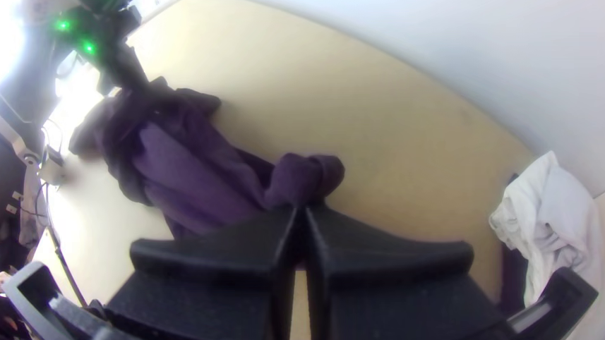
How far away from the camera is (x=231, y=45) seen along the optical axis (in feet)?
1.501

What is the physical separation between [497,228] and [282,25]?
59.3 cm

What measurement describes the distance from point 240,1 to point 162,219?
0.597 meters

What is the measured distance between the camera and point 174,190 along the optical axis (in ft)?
0.882

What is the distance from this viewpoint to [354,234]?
0.207 ft

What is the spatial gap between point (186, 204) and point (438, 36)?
562mm

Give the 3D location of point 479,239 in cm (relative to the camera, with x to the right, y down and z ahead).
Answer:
(27.1, 11.6, 29.1)

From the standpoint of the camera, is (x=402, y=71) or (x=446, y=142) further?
(x=402, y=71)

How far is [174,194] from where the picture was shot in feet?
0.882

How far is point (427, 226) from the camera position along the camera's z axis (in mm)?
306

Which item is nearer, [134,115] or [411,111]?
[134,115]

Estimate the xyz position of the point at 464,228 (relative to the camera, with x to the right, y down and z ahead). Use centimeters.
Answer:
(24.3, 9.6, 29.9)

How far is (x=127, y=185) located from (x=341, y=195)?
0.307 m

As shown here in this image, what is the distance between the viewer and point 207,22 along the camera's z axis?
504 mm

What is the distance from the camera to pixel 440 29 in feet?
1.287

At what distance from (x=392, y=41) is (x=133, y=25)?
1.776 ft

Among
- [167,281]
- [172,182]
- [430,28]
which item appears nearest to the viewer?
[167,281]

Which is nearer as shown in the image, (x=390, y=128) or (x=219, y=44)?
(x=390, y=128)

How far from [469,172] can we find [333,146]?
0.235m

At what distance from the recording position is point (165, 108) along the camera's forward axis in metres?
0.312

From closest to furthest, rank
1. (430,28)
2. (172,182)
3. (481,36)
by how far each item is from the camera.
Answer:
1. (172,182)
2. (481,36)
3. (430,28)

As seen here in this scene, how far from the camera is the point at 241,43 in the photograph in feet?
1.508

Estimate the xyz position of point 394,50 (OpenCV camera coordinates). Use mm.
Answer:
(228, -290, 515)
